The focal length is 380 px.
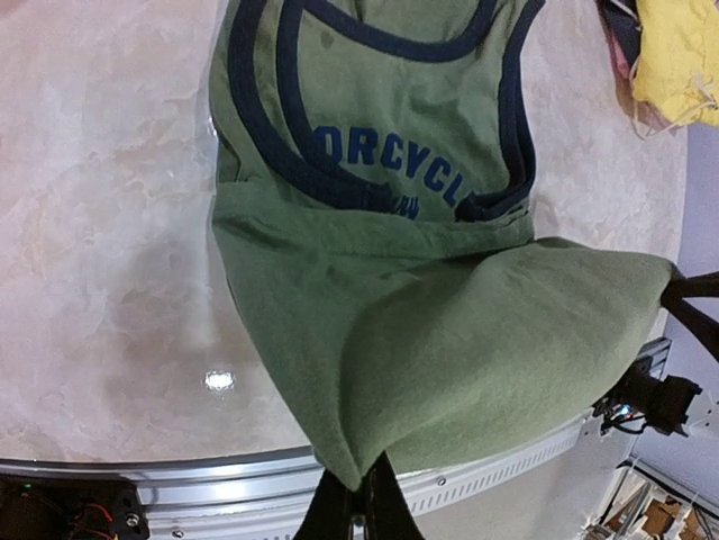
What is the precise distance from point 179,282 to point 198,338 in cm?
4.1

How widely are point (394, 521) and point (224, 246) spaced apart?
0.184 m

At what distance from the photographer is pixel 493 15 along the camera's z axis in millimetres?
284

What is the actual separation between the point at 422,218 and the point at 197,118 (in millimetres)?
179

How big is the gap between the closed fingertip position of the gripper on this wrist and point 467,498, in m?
0.414

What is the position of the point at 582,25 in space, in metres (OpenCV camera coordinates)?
(0.267, -0.282, 0.338)

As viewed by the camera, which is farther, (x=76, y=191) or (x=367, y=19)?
(x=367, y=19)

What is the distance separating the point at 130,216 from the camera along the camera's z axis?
211 millimetres

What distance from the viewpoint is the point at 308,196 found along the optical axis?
0.808 ft

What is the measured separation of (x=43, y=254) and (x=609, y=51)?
0.616 meters

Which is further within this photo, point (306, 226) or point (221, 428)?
point (221, 428)

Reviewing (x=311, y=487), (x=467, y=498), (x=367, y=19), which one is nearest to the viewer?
(x=367, y=19)

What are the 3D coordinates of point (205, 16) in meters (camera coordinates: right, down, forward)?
(-0.099, -0.162, 0.201)

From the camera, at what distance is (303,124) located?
0.241 m

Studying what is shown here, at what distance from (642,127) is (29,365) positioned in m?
0.726

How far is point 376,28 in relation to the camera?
24.6 cm

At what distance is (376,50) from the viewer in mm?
251

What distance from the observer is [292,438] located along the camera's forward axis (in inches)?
11.31

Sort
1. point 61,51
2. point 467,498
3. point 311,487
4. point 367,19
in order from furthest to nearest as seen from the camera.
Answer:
point 467,498 > point 311,487 > point 367,19 > point 61,51

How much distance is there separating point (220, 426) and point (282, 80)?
25.2 cm

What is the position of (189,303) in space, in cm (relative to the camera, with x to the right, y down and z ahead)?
(-11.1, 2.6, 23.7)

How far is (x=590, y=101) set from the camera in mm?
360

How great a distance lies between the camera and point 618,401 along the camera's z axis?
50.2 centimetres

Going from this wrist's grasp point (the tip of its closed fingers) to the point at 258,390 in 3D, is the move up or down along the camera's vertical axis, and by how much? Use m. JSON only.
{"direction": "down", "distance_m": 0.042}

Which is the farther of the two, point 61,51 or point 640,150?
point 640,150

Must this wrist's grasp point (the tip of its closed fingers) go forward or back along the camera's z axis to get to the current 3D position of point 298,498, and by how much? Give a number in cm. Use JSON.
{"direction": "back", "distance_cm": 2.6}

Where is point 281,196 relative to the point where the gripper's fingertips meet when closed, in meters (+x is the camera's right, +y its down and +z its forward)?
(-0.048, -0.096, 0.146)
